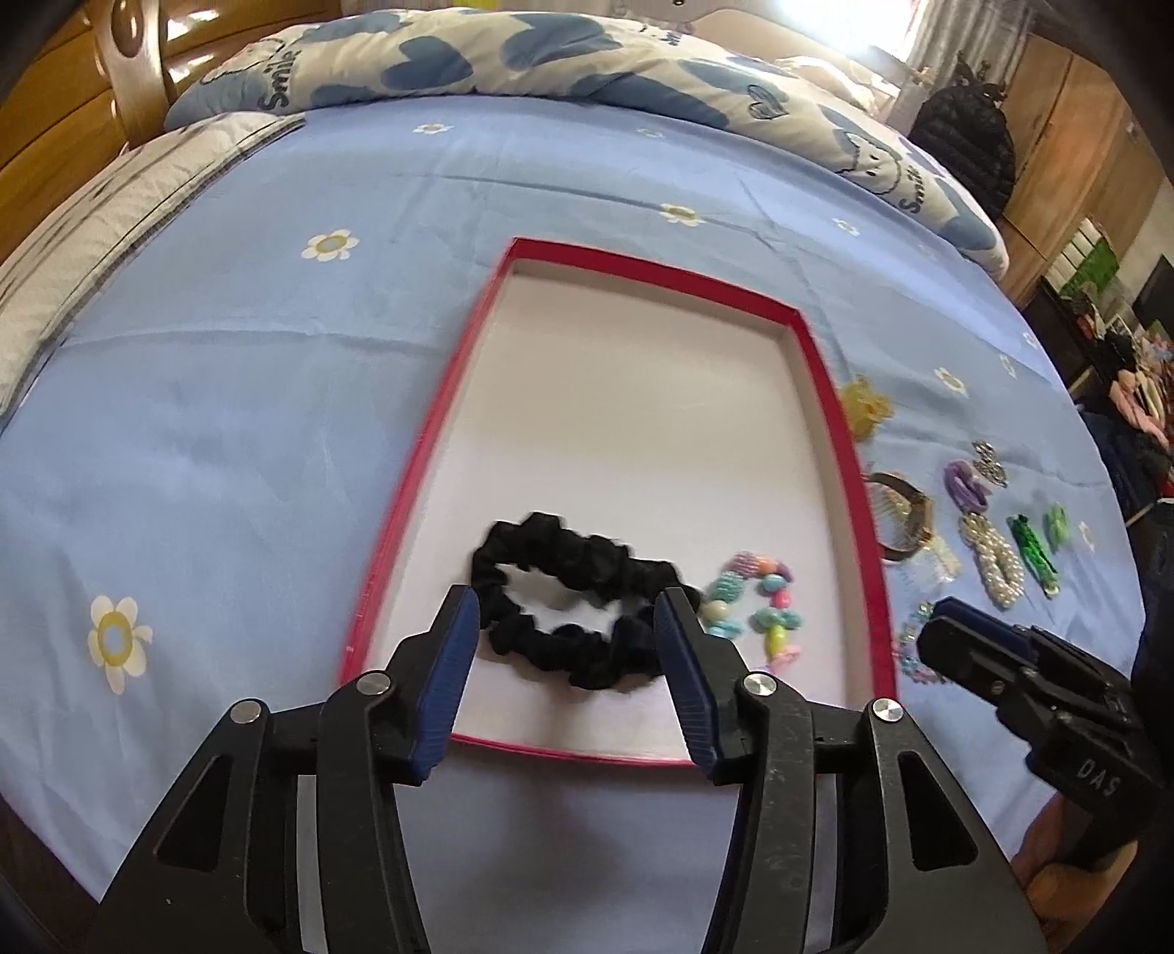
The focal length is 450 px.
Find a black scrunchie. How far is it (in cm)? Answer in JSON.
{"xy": [596, 564], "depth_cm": 16.2}
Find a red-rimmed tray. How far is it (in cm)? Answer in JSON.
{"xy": [646, 402], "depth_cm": 24.0}
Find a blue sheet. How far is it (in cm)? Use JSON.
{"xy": [205, 452], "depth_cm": 17.9}
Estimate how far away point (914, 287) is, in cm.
44.8
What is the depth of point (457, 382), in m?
0.209
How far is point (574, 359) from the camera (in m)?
0.249
